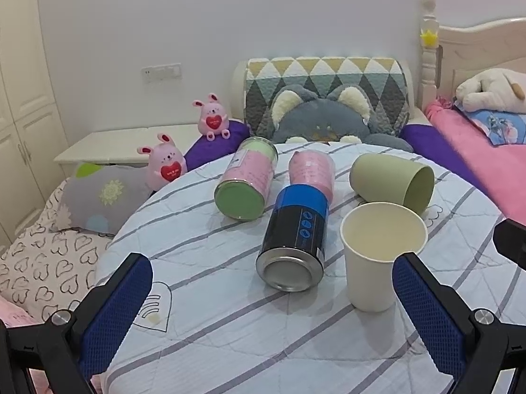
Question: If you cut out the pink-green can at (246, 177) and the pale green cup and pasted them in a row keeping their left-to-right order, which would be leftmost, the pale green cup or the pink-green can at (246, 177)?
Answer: The pink-green can

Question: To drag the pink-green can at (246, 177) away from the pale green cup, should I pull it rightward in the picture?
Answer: No

